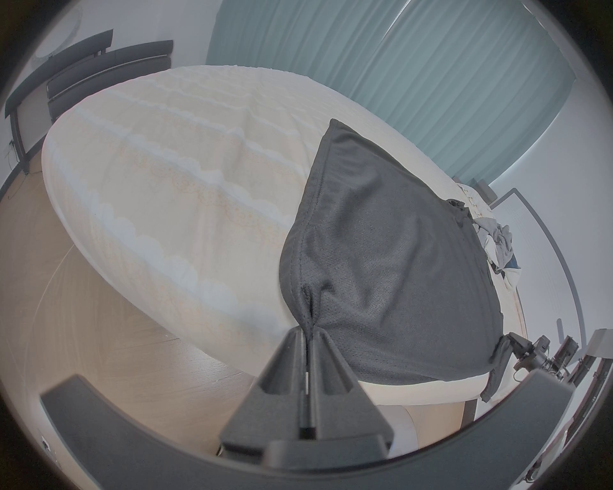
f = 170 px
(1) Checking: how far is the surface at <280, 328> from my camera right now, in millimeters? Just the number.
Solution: 98
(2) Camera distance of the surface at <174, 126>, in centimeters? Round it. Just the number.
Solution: 13
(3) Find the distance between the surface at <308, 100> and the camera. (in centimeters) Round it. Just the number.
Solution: 39
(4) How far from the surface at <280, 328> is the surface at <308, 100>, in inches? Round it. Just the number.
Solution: 22
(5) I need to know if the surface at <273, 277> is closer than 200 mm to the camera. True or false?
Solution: true
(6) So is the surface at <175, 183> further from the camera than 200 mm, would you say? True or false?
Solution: false
